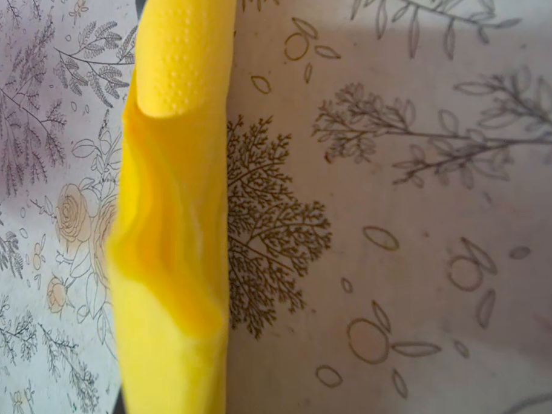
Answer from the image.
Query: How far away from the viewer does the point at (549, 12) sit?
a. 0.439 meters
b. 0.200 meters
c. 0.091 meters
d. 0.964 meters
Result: c. 0.091 meters
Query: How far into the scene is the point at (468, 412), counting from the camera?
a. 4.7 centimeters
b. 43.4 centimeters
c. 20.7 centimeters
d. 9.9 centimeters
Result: d. 9.9 centimeters
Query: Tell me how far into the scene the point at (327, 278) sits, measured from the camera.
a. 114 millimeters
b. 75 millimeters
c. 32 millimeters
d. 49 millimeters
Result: a. 114 millimeters
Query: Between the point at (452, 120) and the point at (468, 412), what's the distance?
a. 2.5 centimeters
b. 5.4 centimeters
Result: b. 5.4 centimeters
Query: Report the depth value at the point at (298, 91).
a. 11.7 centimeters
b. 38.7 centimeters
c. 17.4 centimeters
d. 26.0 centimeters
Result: a. 11.7 centimeters
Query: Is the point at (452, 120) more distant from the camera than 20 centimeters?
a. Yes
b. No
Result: b. No
